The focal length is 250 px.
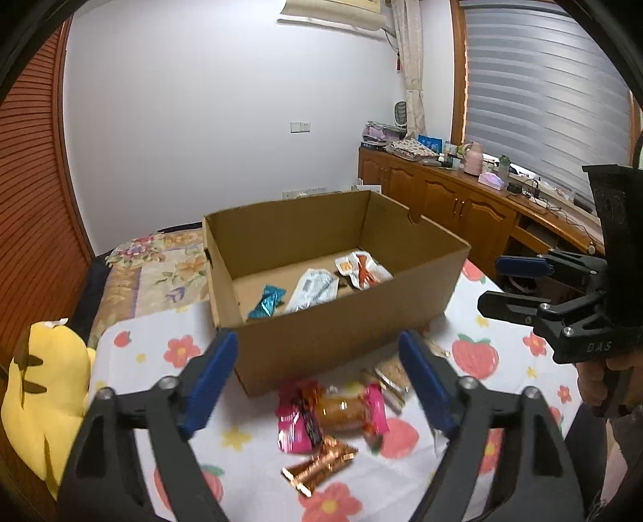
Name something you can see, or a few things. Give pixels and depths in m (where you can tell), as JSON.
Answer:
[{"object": "strawberry-print cloth", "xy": [249, 474]}, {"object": "brown cardboard box", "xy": [341, 341], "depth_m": 0.243}]

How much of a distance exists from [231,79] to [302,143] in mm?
829

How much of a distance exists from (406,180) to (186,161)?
169.0 centimetres

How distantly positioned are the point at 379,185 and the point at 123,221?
7.272 ft

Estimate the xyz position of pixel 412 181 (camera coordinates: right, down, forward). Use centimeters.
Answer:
(69.7, -63.2, 167.1)

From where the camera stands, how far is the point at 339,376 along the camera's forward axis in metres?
0.27

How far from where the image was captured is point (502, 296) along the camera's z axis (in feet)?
0.41

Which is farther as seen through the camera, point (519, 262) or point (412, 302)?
point (412, 302)

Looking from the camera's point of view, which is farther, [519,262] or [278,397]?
[278,397]

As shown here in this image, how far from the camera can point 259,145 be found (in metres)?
1.77

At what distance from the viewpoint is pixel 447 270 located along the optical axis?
0.27m

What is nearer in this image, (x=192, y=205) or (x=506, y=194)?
(x=506, y=194)

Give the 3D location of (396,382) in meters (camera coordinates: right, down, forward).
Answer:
(0.084, 0.127, 0.238)

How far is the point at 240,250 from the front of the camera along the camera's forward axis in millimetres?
390

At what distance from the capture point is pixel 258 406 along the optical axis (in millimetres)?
229

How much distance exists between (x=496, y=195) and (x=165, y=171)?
2.23 meters

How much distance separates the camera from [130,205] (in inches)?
58.91

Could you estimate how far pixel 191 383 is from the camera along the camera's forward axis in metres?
0.07
